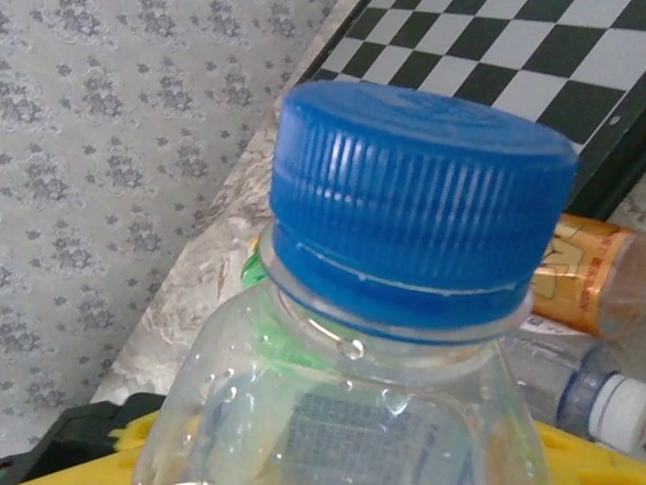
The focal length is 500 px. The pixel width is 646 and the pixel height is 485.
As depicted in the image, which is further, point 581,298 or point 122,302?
point 122,302

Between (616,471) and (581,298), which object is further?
(581,298)

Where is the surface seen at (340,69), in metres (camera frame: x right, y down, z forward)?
(0.017, -0.172, 0.503)

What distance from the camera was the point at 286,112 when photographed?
6.8cm

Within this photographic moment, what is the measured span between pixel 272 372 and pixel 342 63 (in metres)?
0.479

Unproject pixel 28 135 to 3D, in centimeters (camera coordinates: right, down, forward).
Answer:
(-31.6, -11.4, 54.1)

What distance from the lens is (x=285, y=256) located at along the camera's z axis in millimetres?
70

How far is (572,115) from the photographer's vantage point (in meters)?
0.298

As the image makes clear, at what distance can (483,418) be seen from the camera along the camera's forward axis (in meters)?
0.067

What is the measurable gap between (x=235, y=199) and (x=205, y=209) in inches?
4.09

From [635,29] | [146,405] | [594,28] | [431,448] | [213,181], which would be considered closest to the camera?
[431,448]

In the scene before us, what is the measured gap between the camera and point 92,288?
0.613 m

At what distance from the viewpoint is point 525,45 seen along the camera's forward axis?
35.2 centimetres

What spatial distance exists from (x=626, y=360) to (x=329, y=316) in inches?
9.80

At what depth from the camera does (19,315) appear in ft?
1.874

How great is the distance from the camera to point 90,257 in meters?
0.605

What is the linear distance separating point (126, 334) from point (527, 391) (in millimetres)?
551

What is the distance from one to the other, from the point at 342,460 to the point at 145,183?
0.617m

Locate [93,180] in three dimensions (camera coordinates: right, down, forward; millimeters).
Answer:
(-269, -73, 590)

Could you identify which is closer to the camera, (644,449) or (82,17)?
(644,449)

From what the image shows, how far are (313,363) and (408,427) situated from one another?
1.5 centimetres

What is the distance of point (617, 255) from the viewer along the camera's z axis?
226mm

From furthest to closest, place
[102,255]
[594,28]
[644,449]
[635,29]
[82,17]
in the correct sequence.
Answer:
[102,255] > [82,17] > [594,28] > [635,29] > [644,449]
